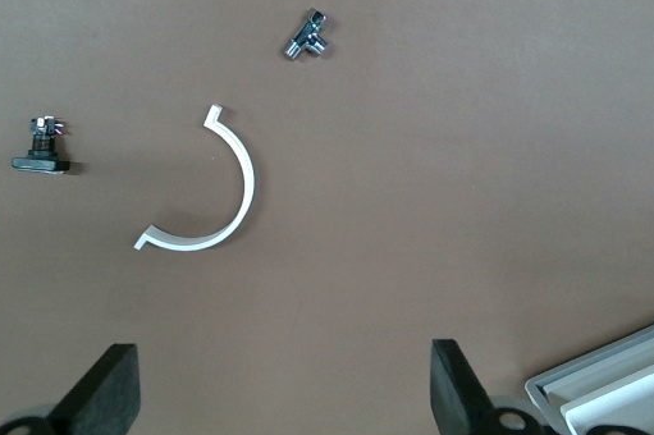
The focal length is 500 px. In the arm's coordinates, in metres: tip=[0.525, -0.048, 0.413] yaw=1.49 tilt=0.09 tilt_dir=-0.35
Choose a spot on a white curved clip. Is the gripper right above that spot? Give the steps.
White curved clip: pixel (179, 243)
Where the gripper would land: (319, 155)
Error right in the picture ≈ -0.165 m
Error up in the picture ≈ -0.101 m
Picture right, in the arm's axes = (cos(yaw), sin(yaw)) = (cos(1.49), sin(1.49)) = (0.081, 0.997)
Picture up, in the arm's axes = (-sin(yaw), cos(yaw)) = (-0.997, 0.081)
Move = error right · picture right + error up · picture up = -0.165 · (0.081, 0.997) + (-0.101) · (-0.997, 0.081) = (0.087, -0.173) m
Target = tip + move = (0.525, -0.048) + (0.087, -0.173) = (0.612, -0.221) m
Distance to move = √(0.087² + (-0.173)²) = 0.194 m
Lined up (within 0.02 m)? 0.194 ≥ 0.02, so no
